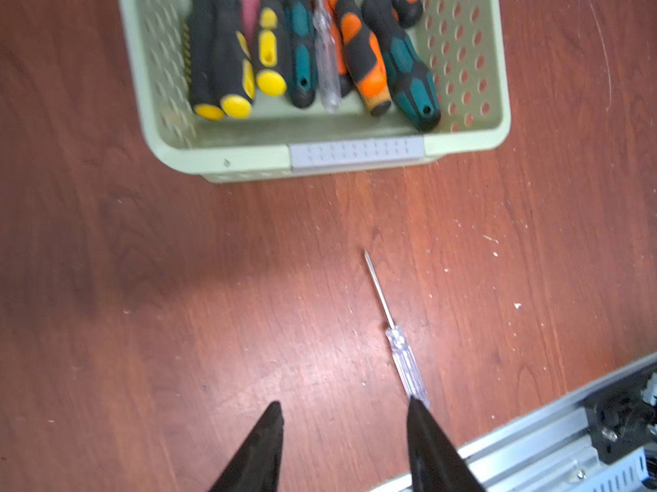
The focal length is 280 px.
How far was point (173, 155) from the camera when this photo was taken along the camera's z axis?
0.460 feet

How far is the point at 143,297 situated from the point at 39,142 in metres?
0.121

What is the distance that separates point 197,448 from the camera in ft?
0.712

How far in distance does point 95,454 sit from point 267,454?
0.223 m

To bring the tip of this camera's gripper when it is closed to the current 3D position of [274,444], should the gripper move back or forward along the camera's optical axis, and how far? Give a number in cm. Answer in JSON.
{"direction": "back", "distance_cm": 2.1}

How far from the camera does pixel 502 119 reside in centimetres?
17.5

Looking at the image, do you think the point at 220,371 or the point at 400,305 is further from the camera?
the point at 400,305

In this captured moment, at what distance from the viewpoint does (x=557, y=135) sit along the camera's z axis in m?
0.281

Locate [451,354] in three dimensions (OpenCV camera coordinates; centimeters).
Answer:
(11.8, 9.7, 25.3)

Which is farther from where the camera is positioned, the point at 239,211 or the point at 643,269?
the point at 643,269

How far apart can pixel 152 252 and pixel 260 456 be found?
19.2 centimetres

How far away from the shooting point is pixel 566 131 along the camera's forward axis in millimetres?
283

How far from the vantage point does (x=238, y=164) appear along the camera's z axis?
144 millimetres

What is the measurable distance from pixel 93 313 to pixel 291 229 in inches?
5.89

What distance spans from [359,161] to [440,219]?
0.445ft

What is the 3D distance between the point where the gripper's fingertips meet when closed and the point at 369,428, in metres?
0.178

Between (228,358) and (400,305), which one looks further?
(400,305)

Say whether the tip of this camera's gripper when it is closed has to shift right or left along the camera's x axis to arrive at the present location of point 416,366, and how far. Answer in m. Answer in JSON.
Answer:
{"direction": "right", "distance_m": 0.070}

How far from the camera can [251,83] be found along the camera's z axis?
0.181 meters

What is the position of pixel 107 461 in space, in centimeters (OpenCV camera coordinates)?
(-15.7, 14.5, 20.8)

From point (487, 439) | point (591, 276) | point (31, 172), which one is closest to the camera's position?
point (31, 172)

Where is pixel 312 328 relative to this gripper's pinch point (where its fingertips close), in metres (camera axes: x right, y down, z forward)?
(-0.020, 0.014, 0.139)

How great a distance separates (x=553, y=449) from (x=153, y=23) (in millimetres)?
470

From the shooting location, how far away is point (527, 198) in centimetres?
27.3

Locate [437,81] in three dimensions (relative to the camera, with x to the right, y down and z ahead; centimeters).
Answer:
(9.7, -13.5, 23.8)

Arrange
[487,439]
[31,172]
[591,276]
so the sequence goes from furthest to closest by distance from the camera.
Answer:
1. [591,276]
2. [487,439]
3. [31,172]

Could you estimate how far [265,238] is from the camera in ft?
0.748
